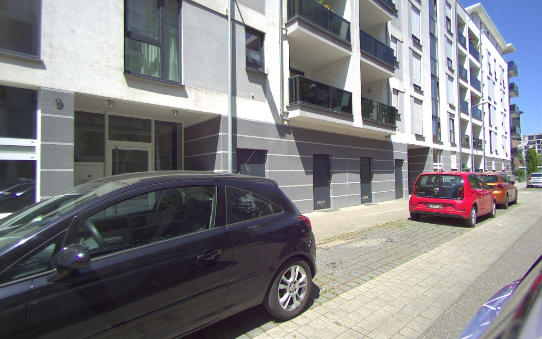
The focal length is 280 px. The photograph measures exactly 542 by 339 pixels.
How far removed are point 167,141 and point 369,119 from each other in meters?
8.54

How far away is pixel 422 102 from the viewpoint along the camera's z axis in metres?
17.8

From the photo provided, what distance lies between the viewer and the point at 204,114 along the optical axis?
347 inches

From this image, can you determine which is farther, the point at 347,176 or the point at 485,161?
the point at 485,161

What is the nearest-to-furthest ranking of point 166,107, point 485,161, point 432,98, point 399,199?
point 166,107
point 399,199
point 432,98
point 485,161

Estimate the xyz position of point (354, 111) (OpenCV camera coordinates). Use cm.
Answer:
(356, -216, 1144)

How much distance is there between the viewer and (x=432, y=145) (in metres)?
18.4

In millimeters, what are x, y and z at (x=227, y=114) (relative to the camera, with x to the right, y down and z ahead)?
(-1143, -1444, 8111)

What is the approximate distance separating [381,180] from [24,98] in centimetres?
1342

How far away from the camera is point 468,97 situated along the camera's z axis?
2485 cm

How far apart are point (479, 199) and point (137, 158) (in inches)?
480

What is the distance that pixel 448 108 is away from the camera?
20783mm

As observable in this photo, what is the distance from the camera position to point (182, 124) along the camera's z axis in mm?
9771

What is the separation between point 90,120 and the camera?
9882 mm

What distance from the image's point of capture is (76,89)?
572 centimetres

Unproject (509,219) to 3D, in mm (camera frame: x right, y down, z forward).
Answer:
(7283, 1554, 8434)

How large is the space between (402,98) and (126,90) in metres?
14.4

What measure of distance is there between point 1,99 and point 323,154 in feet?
30.6

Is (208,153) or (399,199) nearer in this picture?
(208,153)

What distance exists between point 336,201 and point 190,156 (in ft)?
19.5

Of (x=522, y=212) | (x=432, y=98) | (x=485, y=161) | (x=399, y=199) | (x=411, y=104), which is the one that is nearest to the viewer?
(x=522, y=212)

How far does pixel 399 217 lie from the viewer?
872 cm

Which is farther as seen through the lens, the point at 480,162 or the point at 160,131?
the point at 480,162
